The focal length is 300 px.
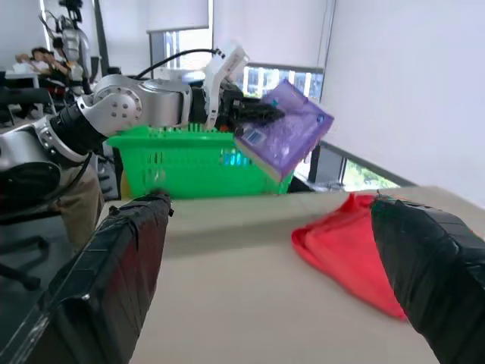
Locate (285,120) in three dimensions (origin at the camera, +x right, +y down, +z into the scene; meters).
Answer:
(0.066, -0.087, 0.430)

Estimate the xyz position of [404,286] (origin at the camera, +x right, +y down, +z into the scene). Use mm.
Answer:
(44, 28, 79)

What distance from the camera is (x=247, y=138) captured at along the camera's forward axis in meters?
0.421

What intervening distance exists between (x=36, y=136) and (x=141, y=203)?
34.6cm

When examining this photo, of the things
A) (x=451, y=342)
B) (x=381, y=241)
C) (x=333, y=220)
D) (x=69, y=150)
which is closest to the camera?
(x=451, y=342)

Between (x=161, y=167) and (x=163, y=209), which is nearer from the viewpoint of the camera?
(x=163, y=209)

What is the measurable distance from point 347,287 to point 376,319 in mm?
50

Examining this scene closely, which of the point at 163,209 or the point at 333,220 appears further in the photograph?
the point at 333,220

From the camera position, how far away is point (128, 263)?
0.217 feet

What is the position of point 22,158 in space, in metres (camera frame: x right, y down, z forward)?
(-0.245, -0.026, 0.332)

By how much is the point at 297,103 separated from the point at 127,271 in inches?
16.10

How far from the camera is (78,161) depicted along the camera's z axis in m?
0.376

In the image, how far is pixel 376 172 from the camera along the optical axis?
3.535 feet

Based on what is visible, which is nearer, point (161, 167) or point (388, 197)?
point (388, 197)

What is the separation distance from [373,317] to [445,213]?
1.057 feet

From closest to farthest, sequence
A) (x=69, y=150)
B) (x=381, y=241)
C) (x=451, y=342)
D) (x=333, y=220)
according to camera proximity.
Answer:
(x=451, y=342) < (x=381, y=241) < (x=69, y=150) < (x=333, y=220)

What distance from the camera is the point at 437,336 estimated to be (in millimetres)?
68

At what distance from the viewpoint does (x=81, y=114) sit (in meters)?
0.348

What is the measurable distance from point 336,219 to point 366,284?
0.143 metres

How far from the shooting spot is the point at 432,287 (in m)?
0.068

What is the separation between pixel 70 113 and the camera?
0.352m

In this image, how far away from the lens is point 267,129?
425mm

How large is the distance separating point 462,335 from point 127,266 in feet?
0.238
